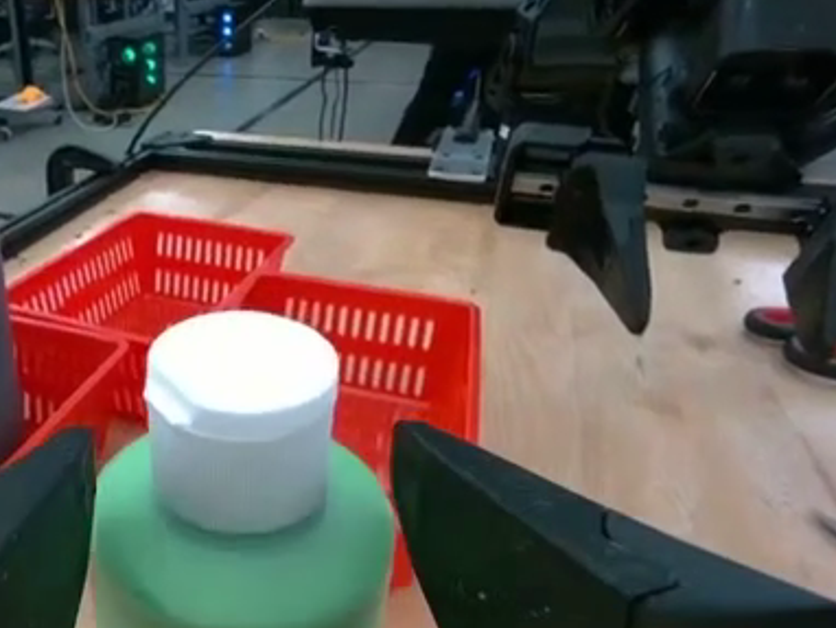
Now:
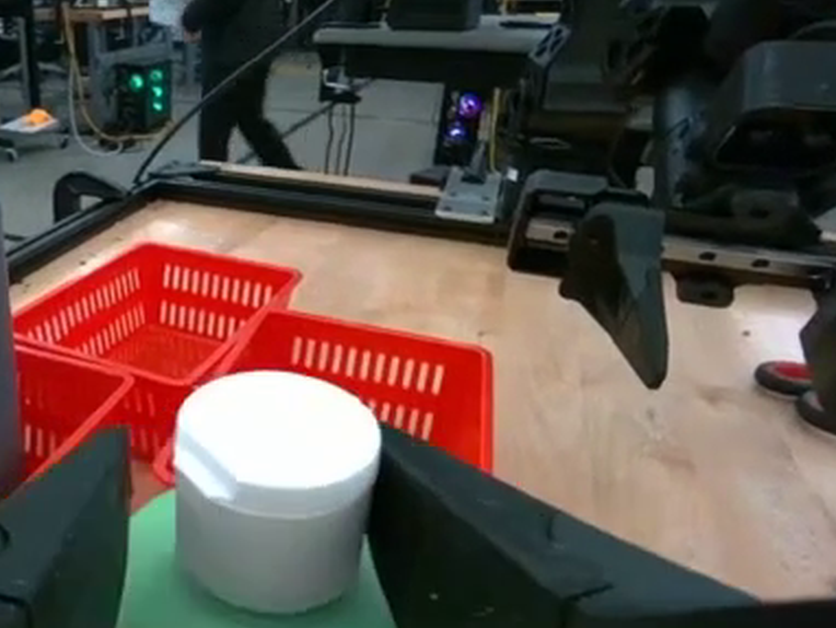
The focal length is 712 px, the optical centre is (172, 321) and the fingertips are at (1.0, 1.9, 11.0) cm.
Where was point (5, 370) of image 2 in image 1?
[1, 340]
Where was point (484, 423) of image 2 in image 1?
[472, 375]
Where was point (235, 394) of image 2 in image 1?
[204, 331]
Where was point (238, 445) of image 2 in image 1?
[203, 375]
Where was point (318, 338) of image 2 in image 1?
[310, 298]
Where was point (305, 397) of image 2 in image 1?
[270, 331]
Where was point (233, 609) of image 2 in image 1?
[204, 532]
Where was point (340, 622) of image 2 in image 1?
[308, 540]
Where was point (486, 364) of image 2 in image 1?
[474, 318]
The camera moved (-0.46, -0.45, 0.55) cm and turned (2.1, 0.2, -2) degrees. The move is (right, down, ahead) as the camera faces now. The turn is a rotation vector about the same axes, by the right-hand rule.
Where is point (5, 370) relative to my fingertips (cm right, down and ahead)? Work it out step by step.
Match in image 1: (1, 340)
Lens distortion: small, but the parallax is too slight for a reliable depth
Depth ≈ 28.4 cm
Right of the camera = (x - centre x) * depth / focal length = (5 - 172) * 28.4 / 712 = -6.7 cm
Down from the camera = (y - centre y) * depth / focal length = (370 - 321) * 28.4 / 712 = 2.0 cm
Offset = (right, down, depth) - fingertips = (-6.7, 2.0, 28.4) - (1.0, 1.9, 11.0) = (-7.7, 0.1, 17.4) cm
Is that point where the fingertips would close? no
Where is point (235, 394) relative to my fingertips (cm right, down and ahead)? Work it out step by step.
Match in image 1: (204, 331)
Lens distortion: small
With the camera's turn undone = (204, 331) rotated by (-2.1, -0.2, 2) degrees = (201, 358)
Disparity in y = 358 - 394 = -36 px
Pixels from centre = 358 - 321 = 37 px
Depth = (focal length * move down - pixels from centre * move ahead) / disparity = (712 * (-0.45) - 37 * 0.55) / (-36) = (-320.4 - 20.35) / (-36) = -340.75 / (-36) = 9.5 cm
Right of the camera = (x - centre x) * depth / focal length = (235 - 172) * 9.5 / 712 = 0.8 cm
Down from the camera = (y - centre y) * depth / focal length = (394 - 321) * 9.5 / 712 = 1.0 cm
Offset = (right, down, depth) - fingertips = (0.8, 1.0, 9.5) - (1.0, 1.9, 11.0) = (-0.2, -0.9, -1.5) cm
Is that point where the fingertips would close? maybe
